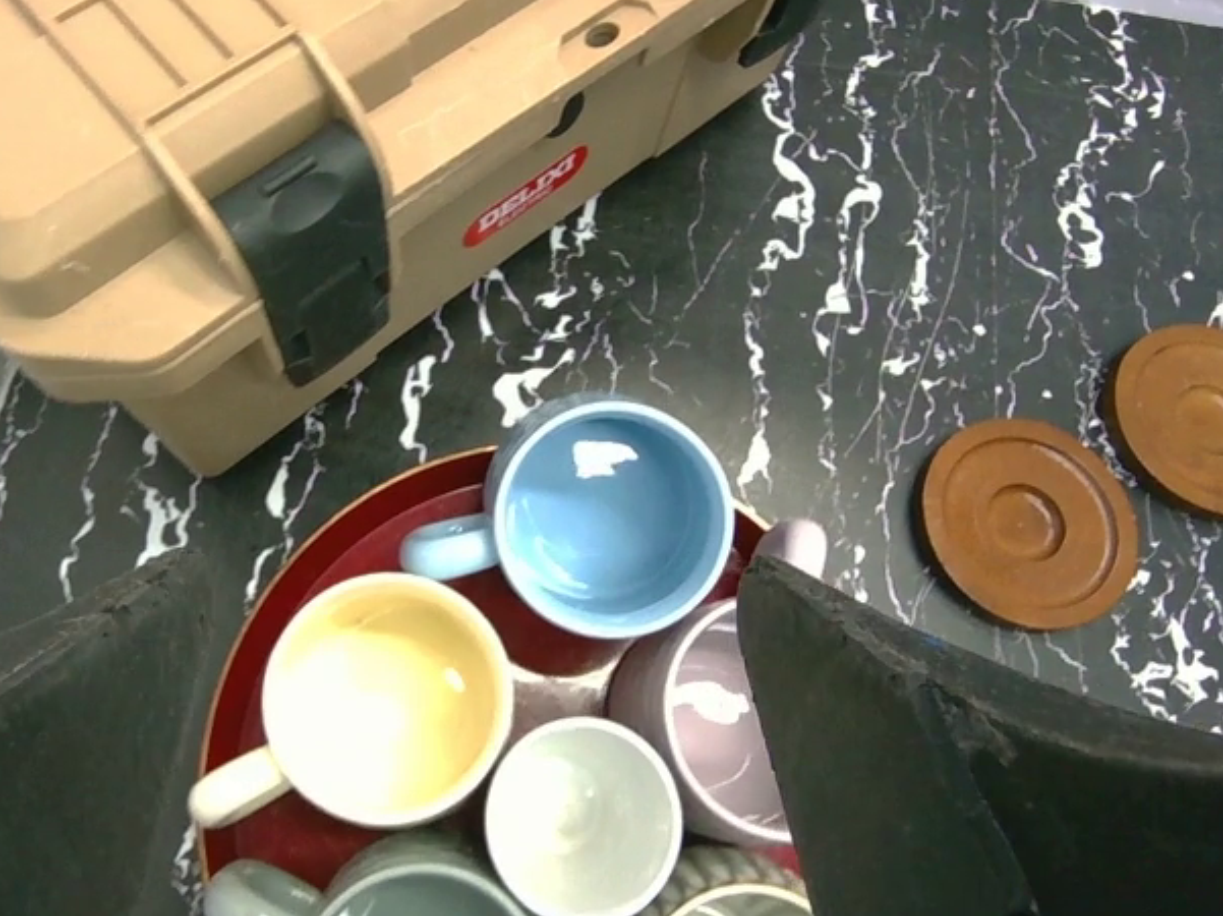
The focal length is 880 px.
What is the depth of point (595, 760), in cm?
31.7
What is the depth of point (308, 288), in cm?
28.7
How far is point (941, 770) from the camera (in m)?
0.084
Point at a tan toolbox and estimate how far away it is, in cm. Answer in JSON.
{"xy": [212, 159], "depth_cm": 24.9}
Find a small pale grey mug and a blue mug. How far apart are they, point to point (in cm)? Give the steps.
Small pale grey mug: pixel (416, 892), depth ~ 30.3 cm
Blue mug: pixel (601, 528), depth ~ 40.2 cm
Gap in the image plane ~ 14.1 cm
Depth gap = 40.2 - 30.3 = 9.9 cm
Distance = sqrt(gap in the image plane**2 + depth gap**2) = sqrt(14.1**2 + 9.9**2) = 17.2 cm
